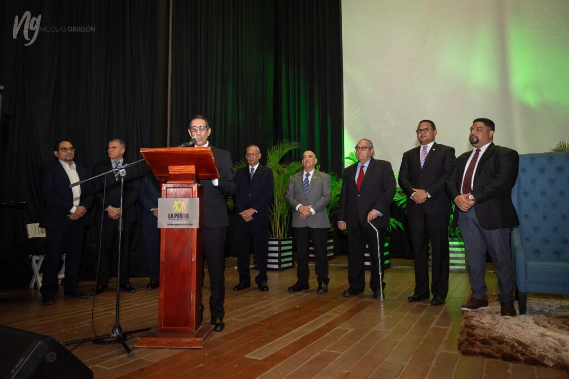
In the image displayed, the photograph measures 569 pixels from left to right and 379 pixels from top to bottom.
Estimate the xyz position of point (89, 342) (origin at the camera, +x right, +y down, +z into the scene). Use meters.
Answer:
(-1.29, 1.01, 2.52)

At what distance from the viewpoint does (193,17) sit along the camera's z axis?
680cm

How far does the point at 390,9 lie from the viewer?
6.91 m

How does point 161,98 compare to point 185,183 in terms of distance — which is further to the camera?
point 161,98

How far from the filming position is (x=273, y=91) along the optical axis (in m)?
8.80

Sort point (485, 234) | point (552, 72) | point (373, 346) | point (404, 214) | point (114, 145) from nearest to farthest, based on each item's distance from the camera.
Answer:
point (373, 346) → point (485, 234) → point (114, 145) → point (552, 72) → point (404, 214)

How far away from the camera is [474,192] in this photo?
10.7 feet

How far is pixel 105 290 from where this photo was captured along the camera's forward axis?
4.39 meters

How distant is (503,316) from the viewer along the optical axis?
119 inches

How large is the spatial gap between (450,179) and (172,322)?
271 centimetres

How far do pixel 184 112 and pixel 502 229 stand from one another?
16.8 ft

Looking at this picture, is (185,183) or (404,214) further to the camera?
(404,214)

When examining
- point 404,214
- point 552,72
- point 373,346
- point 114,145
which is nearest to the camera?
point 373,346

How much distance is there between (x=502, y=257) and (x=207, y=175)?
2502mm

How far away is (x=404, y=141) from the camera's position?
6.59 metres

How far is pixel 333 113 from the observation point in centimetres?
796

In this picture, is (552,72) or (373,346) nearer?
(373,346)

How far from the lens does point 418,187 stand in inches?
149

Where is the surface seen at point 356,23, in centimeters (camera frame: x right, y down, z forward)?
(139, -321, 737)

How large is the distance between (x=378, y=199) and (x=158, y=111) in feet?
13.2

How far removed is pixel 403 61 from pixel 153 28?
4196mm

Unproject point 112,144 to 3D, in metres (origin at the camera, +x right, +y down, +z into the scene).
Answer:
(-1.97, -0.52, 4.38)

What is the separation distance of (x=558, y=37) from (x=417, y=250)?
13.9 ft
